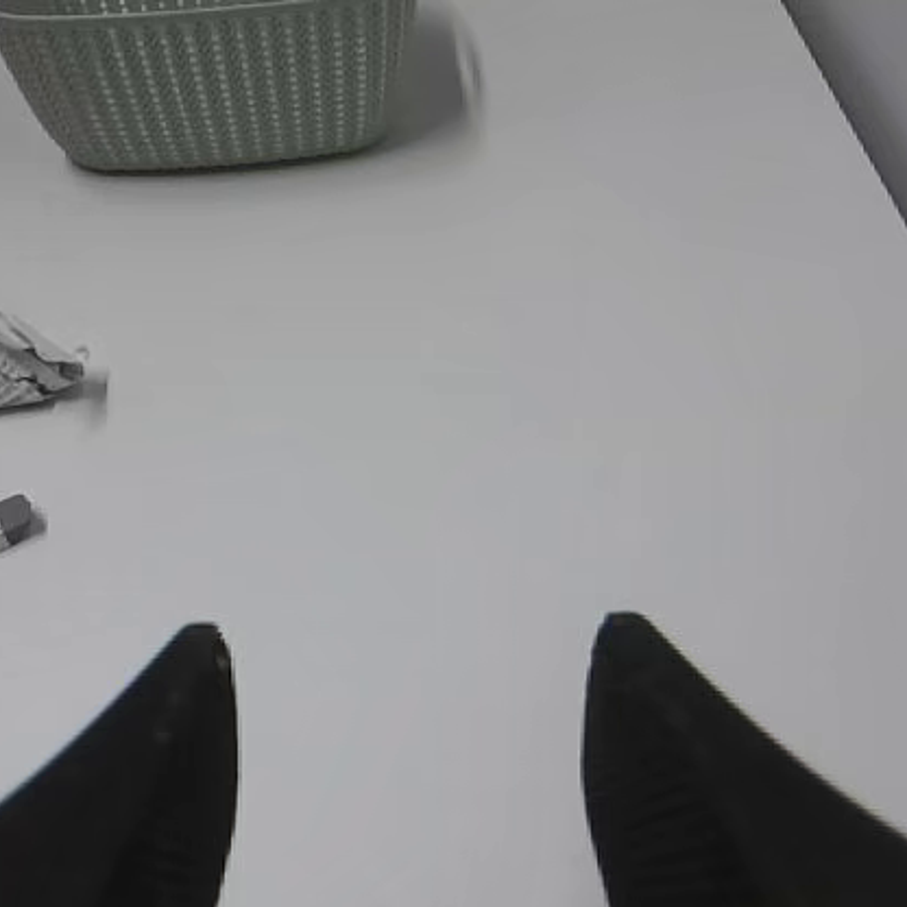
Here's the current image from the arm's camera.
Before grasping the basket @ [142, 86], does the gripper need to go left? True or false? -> True.
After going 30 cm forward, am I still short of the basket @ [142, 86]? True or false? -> True.
